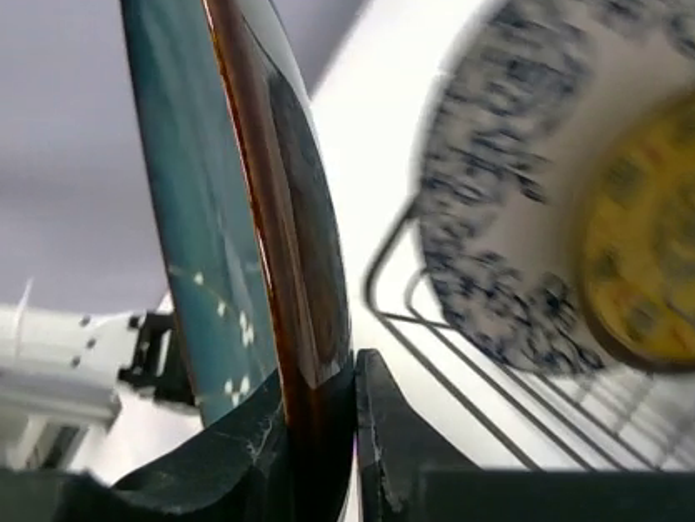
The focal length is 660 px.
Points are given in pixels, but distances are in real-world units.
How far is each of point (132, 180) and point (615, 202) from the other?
647 mm

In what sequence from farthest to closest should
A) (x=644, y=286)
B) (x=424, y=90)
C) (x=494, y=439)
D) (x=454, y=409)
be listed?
1. (x=424, y=90)
2. (x=454, y=409)
3. (x=494, y=439)
4. (x=644, y=286)

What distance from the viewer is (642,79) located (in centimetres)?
31.2

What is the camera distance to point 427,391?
511mm

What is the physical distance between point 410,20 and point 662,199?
0.46 m

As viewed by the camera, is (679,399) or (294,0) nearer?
(679,399)

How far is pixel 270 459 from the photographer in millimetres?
85

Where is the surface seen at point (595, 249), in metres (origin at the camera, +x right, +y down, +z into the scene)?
(0.118, -0.005, 0.307)

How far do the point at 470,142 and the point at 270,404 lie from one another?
22.1 centimetres

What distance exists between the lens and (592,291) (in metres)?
0.31

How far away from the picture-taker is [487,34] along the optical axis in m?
0.28

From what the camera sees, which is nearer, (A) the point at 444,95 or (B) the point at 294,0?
(A) the point at 444,95

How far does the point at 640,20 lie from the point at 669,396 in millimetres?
206

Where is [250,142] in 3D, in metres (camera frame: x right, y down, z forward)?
(-0.016, -0.019, 0.108)

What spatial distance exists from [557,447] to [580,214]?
0.18 meters

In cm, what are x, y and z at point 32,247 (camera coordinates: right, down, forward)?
(-38.3, -1.6, 80.1)

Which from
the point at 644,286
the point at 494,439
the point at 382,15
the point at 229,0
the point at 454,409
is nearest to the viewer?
the point at 229,0

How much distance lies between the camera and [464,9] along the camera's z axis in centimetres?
63.7

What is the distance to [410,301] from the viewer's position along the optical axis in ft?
1.84

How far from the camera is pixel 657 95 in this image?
12.45 inches

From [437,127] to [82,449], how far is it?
0.84m

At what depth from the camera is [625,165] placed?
29.9cm

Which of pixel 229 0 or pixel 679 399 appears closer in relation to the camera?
pixel 229 0
